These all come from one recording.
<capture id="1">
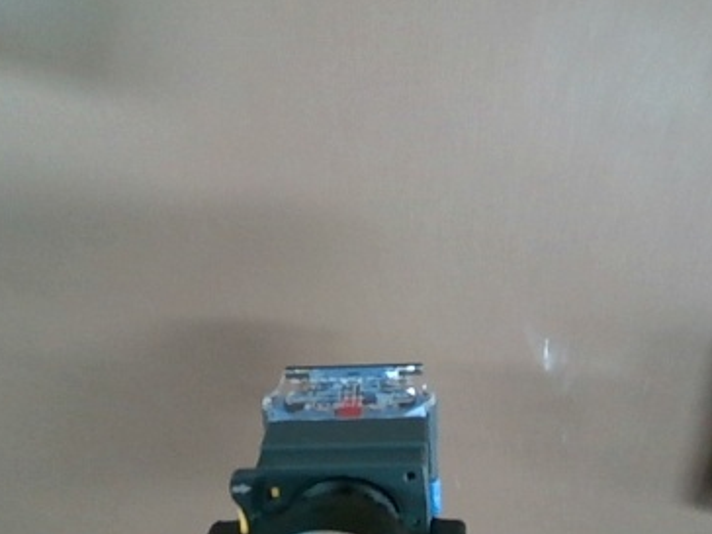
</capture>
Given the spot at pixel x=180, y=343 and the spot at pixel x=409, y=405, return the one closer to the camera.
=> The spot at pixel x=409, y=405 is closest.
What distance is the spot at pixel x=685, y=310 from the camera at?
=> 10 inches.
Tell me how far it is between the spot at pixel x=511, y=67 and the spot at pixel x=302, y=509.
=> That's roughly 7 inches.
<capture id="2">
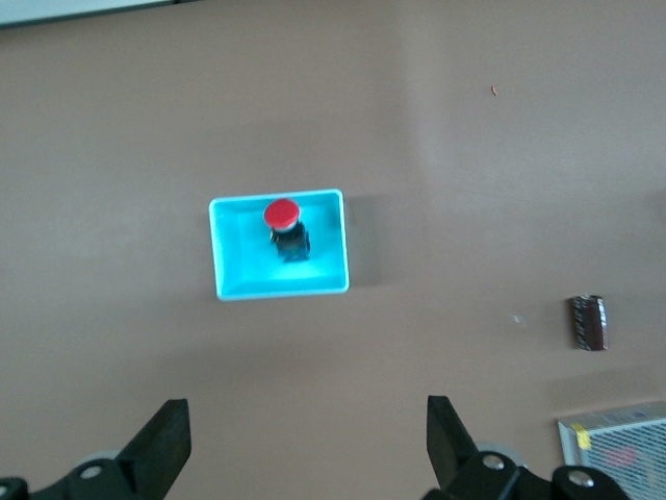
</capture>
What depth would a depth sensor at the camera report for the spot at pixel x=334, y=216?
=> Approximately 19 inches.
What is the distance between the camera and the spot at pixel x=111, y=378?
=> Roughly 20 inches.
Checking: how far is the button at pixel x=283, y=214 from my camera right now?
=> Close to 17 inches.
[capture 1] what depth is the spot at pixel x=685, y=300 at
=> It's about 10 inches away.
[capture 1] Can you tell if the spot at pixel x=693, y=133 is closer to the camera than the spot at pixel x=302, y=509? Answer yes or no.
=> no
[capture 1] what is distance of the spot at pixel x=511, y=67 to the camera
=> It's roughly 10 inches from the lens.
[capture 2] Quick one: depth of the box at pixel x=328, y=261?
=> 20 inches from the camera.
